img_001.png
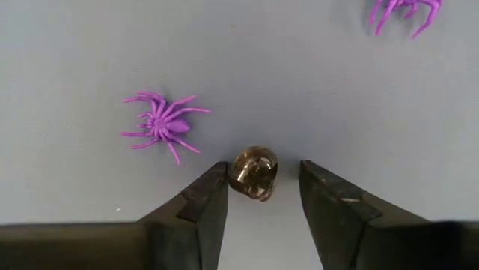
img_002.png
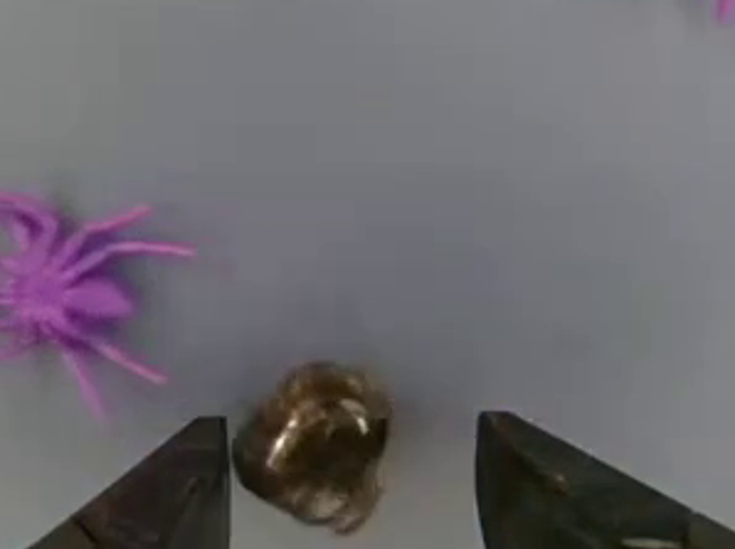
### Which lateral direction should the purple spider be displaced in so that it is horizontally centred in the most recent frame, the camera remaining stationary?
right

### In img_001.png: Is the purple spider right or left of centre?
left

